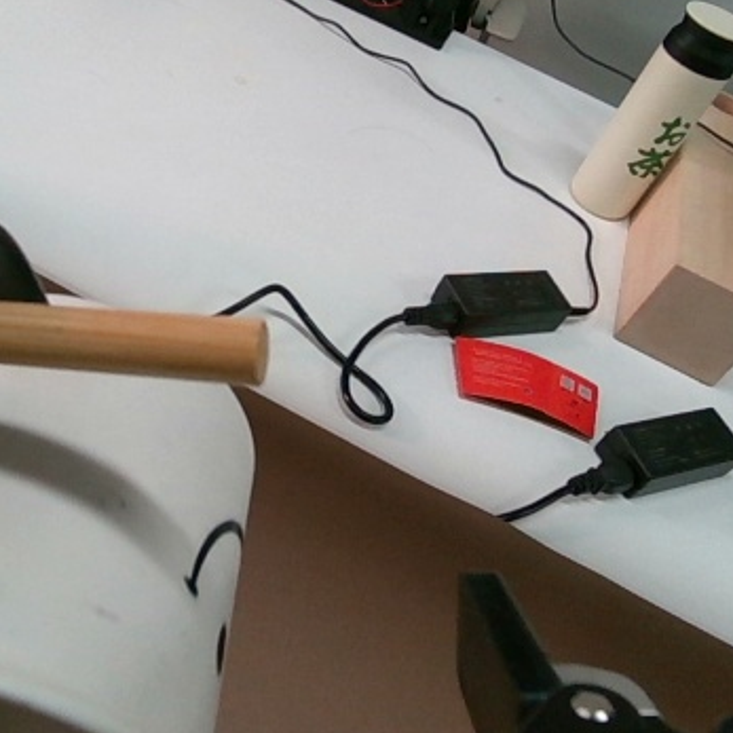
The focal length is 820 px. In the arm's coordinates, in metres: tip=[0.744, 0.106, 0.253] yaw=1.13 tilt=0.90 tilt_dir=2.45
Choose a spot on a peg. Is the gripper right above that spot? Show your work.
Peg: at (87, 339)
Where the gripper would land: (221, 595)
Gap right in the image ≈ -0.036 m
Gap up in the image ≈ 0.008 m
Image right, in the arm's axes = (cos(yaw), sin(yaw)) = (cos(1.13), sin(1.13)) = (0.427, 0.904)
Image up, in the arm's axes = (-sin(yaw), cos(yaw)) = (-0.904, 0.427)
Move = gap right × image right + gap up × image up = -0.036 × (0.427, 0.904) + 0.008 × (-0.904, 0.427) = (-0.023, -0.029) m
Target = tip + move = (0.744, 0.106) + (-0.023, -0.029) = (0.721, 0.077) m
Distance to move = √((-0.023)² + (-0.029)²) = 0.037 m
Lined up (within 0.02 m)? 0.037 ≥ 0.02, so no
